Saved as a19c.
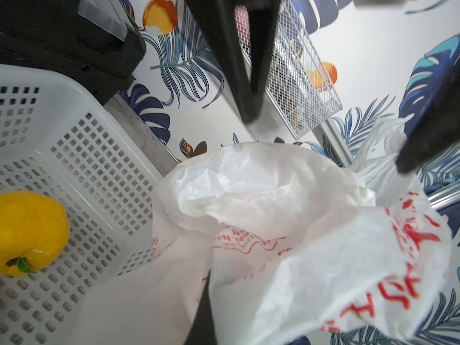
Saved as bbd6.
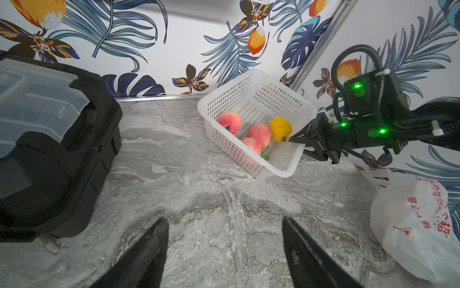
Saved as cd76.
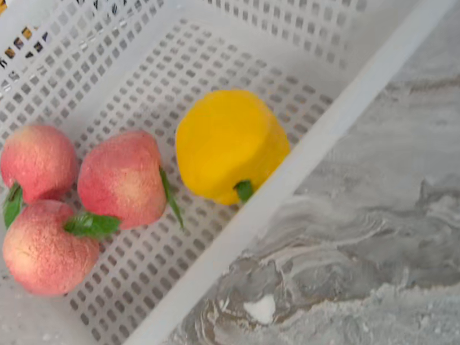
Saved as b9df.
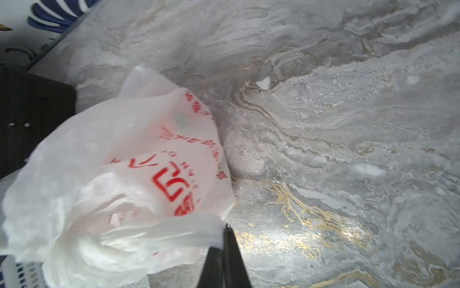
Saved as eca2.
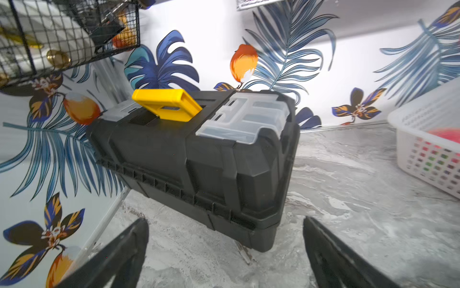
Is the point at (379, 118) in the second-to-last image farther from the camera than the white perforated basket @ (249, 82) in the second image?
no
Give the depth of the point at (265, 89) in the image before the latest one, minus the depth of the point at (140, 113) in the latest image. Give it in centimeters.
-5.7 centimeters
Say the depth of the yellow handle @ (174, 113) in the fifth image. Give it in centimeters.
approximately 28.0 centimeters
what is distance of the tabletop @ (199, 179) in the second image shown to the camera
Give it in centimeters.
approximately 38.2 centimeters
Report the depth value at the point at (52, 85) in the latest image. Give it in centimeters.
approximately 31.4 centimeters
